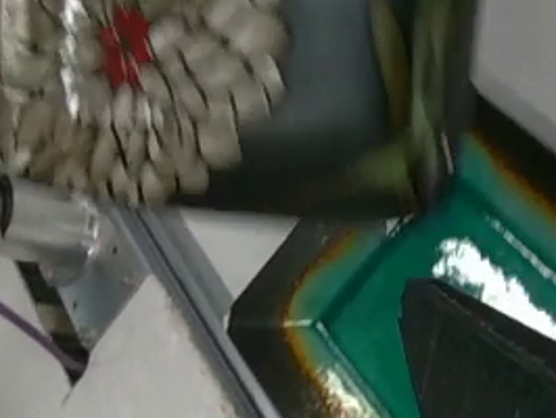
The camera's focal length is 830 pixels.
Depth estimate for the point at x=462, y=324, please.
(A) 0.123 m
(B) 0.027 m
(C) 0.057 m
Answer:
(A) 0.123 m
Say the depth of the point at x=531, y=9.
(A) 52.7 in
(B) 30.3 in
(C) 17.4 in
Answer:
(C) 17.4 in
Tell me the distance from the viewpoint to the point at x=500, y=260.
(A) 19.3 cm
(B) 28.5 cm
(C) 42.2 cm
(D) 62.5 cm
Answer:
(C) 42.2 cm
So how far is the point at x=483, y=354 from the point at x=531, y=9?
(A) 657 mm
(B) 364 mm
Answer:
(B) 364 mm
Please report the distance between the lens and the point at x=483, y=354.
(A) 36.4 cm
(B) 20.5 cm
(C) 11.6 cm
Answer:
(C) 11.6 cm
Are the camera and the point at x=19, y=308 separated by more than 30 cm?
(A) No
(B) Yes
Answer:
(B) Yes
